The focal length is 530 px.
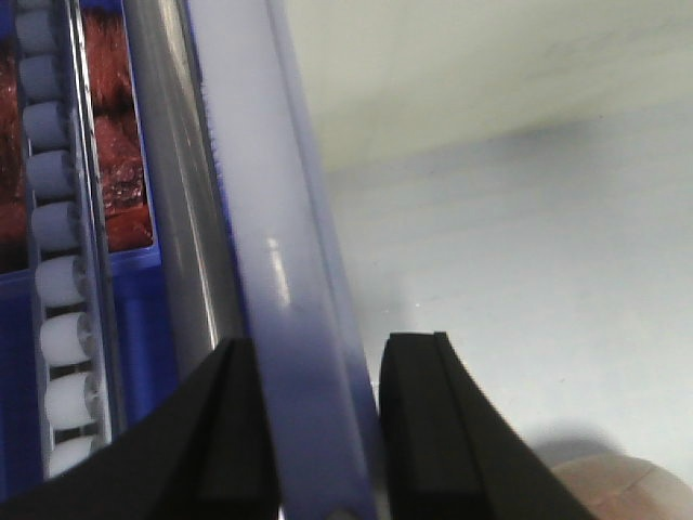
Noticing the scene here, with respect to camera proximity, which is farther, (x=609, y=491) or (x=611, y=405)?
(x=611, y=405)

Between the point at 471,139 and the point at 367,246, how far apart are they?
88mm

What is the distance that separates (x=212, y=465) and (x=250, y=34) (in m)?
0.077

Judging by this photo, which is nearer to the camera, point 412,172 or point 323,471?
point 323,471

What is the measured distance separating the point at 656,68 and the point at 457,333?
0.551 ft

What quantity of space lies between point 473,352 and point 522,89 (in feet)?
0.457

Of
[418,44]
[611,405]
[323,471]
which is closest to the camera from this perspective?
[323,471]

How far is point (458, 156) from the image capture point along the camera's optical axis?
318mm

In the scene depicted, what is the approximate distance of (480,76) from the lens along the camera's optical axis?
236 mm

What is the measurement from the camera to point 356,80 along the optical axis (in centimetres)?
21.6

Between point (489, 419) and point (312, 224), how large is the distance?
0.045m

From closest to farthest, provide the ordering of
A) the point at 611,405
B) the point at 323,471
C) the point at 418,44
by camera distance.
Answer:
the point at 323,471 < the point at 418,44 < the point at 611,405

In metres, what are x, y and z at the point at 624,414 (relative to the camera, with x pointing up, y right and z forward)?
(-0.096, 0.158, 0.291)

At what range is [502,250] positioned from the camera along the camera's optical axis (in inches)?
12.20

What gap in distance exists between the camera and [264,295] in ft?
0.309

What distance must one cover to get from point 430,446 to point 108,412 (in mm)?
278

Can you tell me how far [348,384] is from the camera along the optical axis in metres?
0.093

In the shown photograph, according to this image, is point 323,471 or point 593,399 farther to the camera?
point 593,399

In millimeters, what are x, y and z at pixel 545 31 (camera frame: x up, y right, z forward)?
(79, 83, 210)

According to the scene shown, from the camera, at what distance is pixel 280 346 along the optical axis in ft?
0.303

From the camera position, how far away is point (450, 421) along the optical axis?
0.286 feet

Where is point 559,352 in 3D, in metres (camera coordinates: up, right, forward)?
(-0.064, 0.126, 0.297)

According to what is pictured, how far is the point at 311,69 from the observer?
20.1 cm
